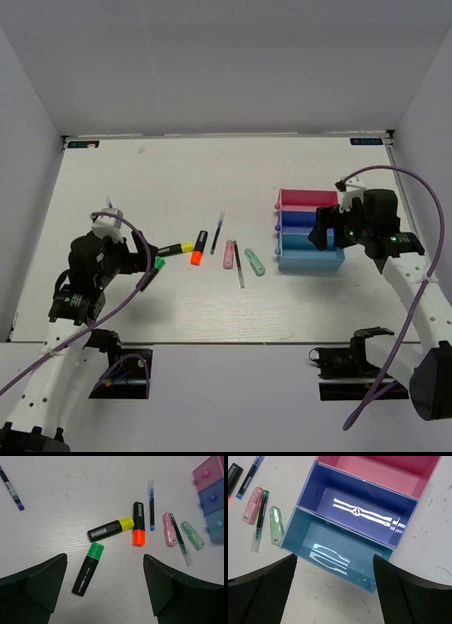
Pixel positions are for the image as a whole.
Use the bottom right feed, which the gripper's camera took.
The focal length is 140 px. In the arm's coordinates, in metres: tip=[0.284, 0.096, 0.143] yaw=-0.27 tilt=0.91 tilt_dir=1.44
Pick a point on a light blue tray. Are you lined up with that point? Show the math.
Light blue tray: pixel (333, 543)
Spot straight below the gripper: (348, 551)
Offset right in the image ≈ -0.032 m
Offset up in the image ≈ 0.014 m
Image right, in the arm's axes = (cos(yaw), sin(yaw)) = (cos(-0.27), sin(-0.27)) = (0.964, -0.267)
Image up, in the arm's axes = (-sin(yaw), cos(yaw)) = (0.267, 0.964)
Move = offset right * image right + offset up * image up = -0.032 * (0.964, -0.267) + 0.014 * (0.267, 0.964) = (-0.027, 0.022) m
Target = tip + move = (0.284, 0.096) + (-0.027, 0.022) = (0.257, 0.118) m
Distance to move = sqrt((-0.027)^2 + 0.022^2) = 0.035 m
Lined up (within 0.02 m)? 0.035 >= 0.02, so no
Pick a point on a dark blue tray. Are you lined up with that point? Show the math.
Dark blue tray: pixel (361, 498)
Spot straight below the gripper: (348, 551)
Offset right in the image ≈ 0.024 m
Offset up in the image ≈ 0.103 m
Image right, in the arm's axes = (cos(yaw), sin(yaw)) = (cos(-0.27), sin(-0.27)) = (0.964, -0.267)
Image up, in the arm's axes = (-sin(yaw), cos(yaw)) = (0.267, 0.964)
Move = offset right * image right + offset up * image up = 0.024 * (0.964, -0.267) + 0.103 * (0.267, 0.964) = (0.051, 0.093) m
Target = tip + move = (0.284, 0.096) + (0.051, 0.093) = (0.335, 0.189) m
Distance to move = sqrt(0.051^2 + 0.093^2) = 0.106 m
Lined up (within 0.02 m)? 0.106 >= 0.02, so no
